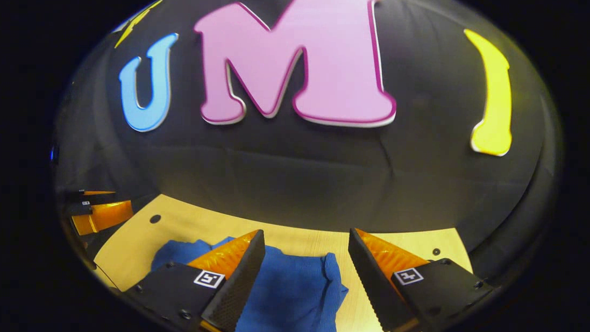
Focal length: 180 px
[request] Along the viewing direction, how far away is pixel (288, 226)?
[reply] roughly 439 mm
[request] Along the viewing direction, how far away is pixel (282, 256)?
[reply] roughly 326 mm
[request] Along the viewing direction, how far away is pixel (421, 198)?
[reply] roughly 296 mm
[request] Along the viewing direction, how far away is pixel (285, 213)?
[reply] roughly 411 mm
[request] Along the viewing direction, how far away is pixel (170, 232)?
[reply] roughly 391 mm
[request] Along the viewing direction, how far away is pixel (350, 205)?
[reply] roughly 350 mm
